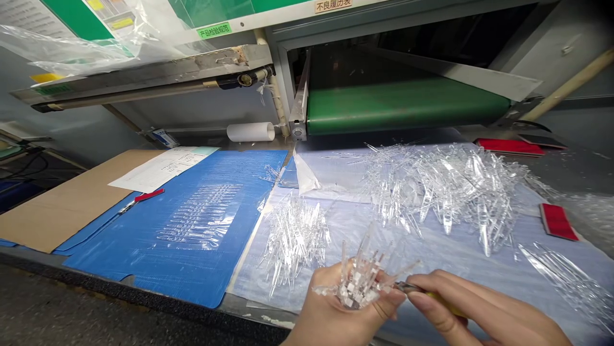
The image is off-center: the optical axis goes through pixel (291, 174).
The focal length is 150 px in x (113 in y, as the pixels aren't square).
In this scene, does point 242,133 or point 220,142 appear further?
point 220,142

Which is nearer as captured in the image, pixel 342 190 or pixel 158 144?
pixel 342 190

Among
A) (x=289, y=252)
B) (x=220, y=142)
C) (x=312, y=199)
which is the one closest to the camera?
(x=289, y=252)

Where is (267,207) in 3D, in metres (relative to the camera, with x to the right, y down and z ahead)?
(-0.055, 0.098, 0.343)

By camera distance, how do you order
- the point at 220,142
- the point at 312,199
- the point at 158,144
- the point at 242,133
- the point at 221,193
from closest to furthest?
1. the point at 312,199
2. the point at 221,193
3. the point at 242,133
4. the point at 220,142
5. the point at 158,144

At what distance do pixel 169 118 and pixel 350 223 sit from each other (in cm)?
102.9

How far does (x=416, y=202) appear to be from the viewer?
0.954ft

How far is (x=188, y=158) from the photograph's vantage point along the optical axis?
575 mm

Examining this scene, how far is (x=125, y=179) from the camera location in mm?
510

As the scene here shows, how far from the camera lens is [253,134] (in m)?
0.551

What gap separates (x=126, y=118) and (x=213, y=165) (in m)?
0.613

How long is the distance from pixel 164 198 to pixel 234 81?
43.4 cm

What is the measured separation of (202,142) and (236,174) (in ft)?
1.204

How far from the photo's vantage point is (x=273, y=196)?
14.37 inches

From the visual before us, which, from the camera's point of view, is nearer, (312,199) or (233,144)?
(312,199)

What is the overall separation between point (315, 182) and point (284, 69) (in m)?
0.464

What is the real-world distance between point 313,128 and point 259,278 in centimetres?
42.1

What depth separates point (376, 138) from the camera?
50.2cm

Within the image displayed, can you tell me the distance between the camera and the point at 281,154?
1.656 ft

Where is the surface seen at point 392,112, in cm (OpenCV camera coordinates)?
(23.4, -19.1, 35.1)

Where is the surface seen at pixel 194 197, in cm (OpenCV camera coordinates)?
(-26.0, 8.0, 40.4)

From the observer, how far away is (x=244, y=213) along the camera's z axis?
13.52 inches

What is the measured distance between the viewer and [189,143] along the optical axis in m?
0.680
